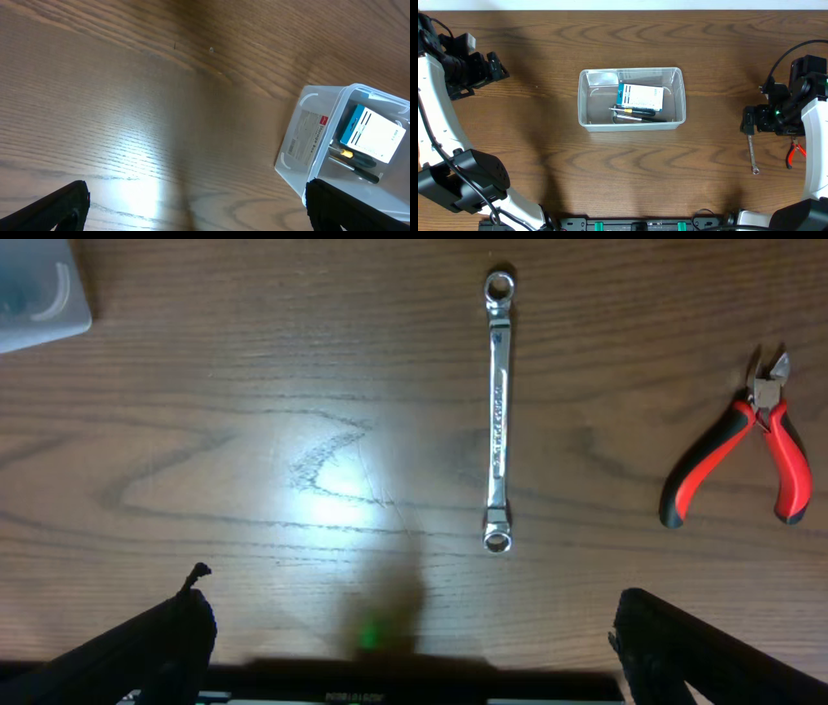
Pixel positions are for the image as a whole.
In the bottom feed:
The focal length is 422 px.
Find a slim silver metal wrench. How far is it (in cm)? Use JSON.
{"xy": [498, 408], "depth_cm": 23.8}
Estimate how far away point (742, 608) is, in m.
0.29
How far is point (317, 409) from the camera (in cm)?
25.0
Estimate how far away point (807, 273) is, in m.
0.21
